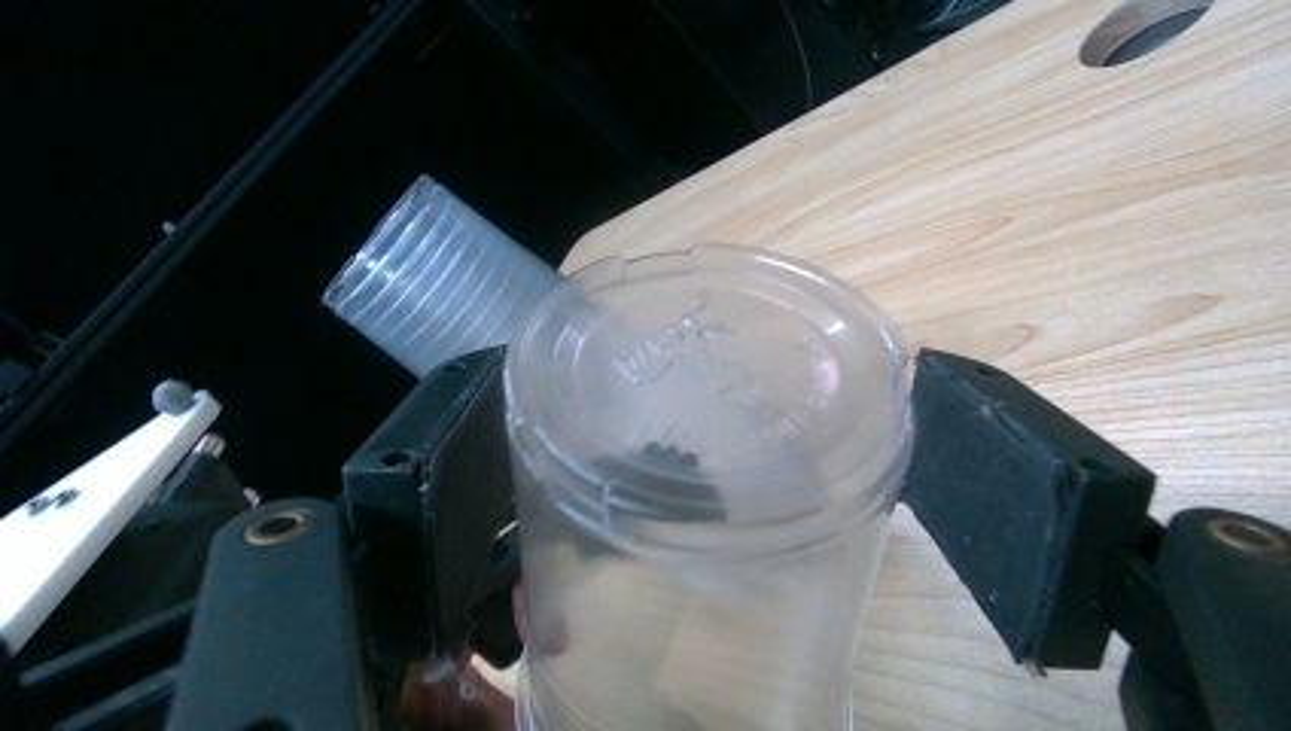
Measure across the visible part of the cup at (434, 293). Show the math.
True size ≈ 4.7 cm
Edge pixels: (387, 351), (489, 227)
Size in the image = √((489 - 387)² + (351 - 227)²) = 161 px
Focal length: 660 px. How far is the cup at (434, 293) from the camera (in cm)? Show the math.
Depth = focal length × true size / size in the image = 660 × 4.7 / 161 = 19.3 cm
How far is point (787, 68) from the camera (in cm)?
146.8
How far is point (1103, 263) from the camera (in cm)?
23.0
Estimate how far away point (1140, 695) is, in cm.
6.4
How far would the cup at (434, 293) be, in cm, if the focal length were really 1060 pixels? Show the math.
Depth = focal length × true size / size in the image = 1060 × 4.7 / 161 = 30.9 cm
